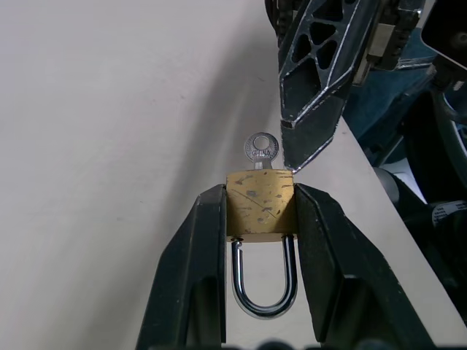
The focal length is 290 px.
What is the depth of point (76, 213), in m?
0.17
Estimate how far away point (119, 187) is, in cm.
18.7
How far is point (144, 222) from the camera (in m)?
0.18
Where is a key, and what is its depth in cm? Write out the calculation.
Position in the image: (261, 145)
Endpoints: (245, 150), (278, 150)
Span in pixels = 278 - 245 = 33 px
Real span ~ 1.3 cm
Distance = focal length * real span / span in pixels = 290 * 1.3 / 33 = 11.4 cm
